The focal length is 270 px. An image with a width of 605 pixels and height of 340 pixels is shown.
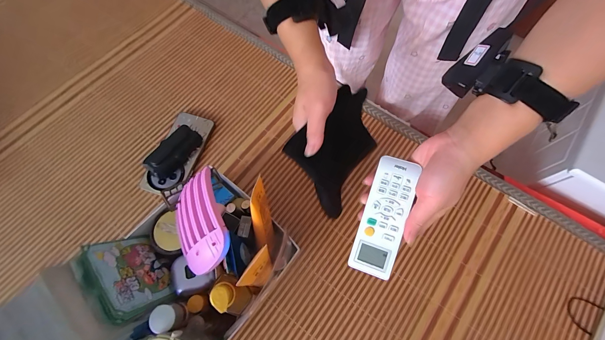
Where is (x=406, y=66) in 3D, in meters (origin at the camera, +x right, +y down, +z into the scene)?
(0.194, -0.195, 0.506)

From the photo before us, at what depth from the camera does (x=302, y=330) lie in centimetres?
41.6

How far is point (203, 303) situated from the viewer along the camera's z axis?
37.9cm

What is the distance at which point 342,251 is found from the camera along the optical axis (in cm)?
45.9

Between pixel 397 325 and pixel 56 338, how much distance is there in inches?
17.23

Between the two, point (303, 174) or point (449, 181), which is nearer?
point (449, 181)

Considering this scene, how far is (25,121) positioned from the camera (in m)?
0.574

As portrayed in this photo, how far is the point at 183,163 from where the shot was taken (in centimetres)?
51.3

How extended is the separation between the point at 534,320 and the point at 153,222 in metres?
0.617

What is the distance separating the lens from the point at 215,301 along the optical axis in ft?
0.940

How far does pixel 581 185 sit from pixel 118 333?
794 millimetres

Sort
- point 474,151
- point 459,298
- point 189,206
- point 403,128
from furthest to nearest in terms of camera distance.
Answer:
point 403,128
point 459,298
point 189,206
point 474,151

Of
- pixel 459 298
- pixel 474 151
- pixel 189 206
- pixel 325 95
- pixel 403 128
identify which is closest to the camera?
pixel 474 151

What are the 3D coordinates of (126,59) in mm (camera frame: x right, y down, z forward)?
(-410, -259, 628)

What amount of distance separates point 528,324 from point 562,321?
2.05 inches

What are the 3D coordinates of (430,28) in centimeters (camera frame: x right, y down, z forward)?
(19.9, -22.1, 42.0)

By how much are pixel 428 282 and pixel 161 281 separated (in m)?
0.412

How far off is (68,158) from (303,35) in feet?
1.986

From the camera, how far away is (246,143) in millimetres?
541

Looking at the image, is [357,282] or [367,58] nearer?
[357,282]

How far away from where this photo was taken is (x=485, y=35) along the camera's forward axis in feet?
1.365

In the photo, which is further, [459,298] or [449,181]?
[459,298]

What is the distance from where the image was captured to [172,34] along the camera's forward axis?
65.0 centimetres
